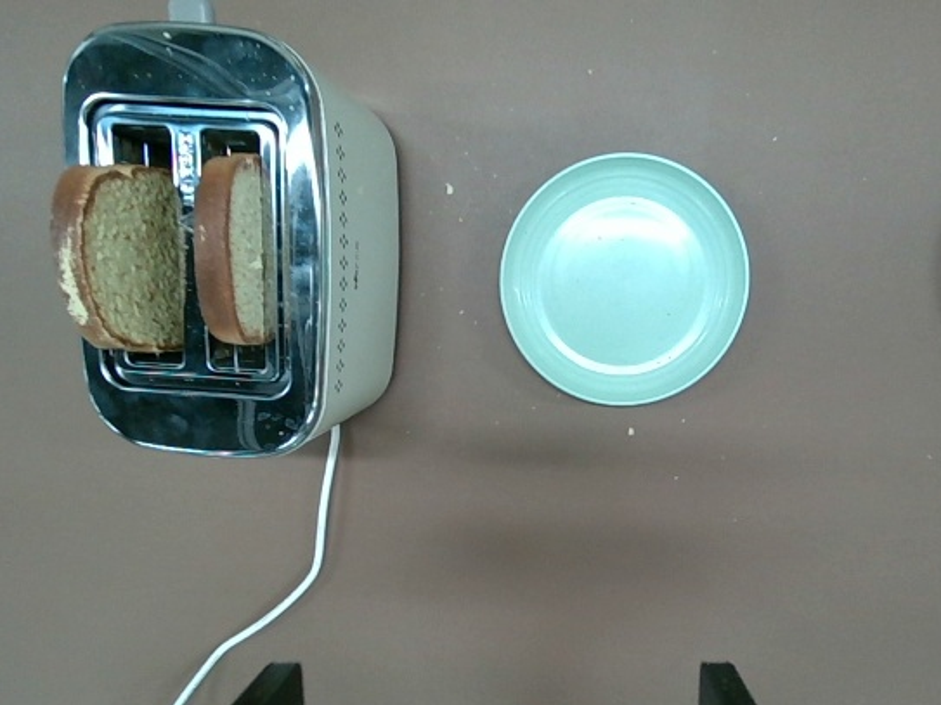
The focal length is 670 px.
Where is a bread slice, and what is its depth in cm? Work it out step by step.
Pixel: (115, 215)
Edges: (117, 165), (117, 347)
Apparent size = 347 - 165 = 182 px
True size ~ 9.9 cm
Distance = focal length * true size / apparent size = 670 * 9.9 / 182 = 36.4 cm
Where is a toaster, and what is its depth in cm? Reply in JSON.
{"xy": [168, 96], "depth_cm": 37.0}
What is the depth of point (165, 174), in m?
0.395
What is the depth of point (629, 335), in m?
0.560
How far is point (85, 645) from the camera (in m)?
0.659
